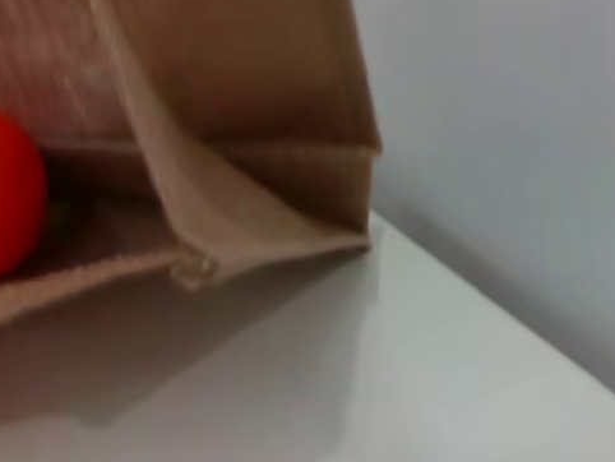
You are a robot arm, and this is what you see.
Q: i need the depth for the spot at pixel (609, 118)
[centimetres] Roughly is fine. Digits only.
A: 32
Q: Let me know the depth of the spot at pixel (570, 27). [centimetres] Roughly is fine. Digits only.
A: 33
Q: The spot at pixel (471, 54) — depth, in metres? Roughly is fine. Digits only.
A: 0.37
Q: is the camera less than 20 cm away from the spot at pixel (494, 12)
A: no
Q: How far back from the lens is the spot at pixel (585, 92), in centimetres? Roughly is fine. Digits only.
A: 33
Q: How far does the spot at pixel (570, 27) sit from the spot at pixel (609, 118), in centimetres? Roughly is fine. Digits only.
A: 4
